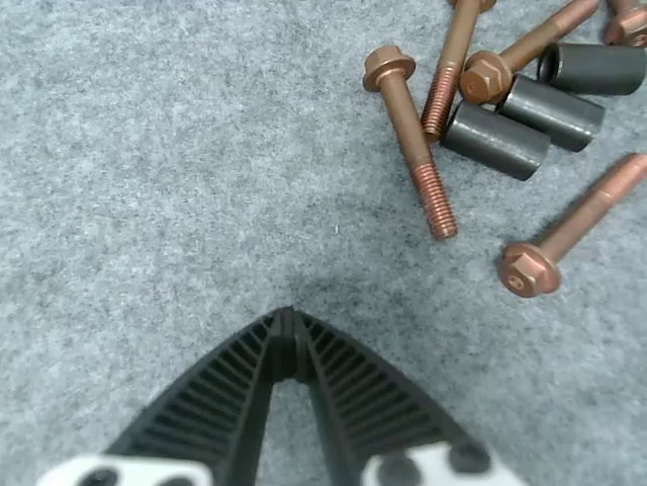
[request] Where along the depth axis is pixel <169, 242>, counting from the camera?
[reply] That's 163 mm.
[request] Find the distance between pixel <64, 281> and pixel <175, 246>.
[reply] Around 39 mm, point to point.
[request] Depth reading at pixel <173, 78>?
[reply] 183 mm or so.
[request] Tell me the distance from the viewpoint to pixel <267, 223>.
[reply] About 167 mm from the camera.
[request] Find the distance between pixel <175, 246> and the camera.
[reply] Pixel <175, 246> sits about 163 mm away.
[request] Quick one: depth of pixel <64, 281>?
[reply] About 158 mm.
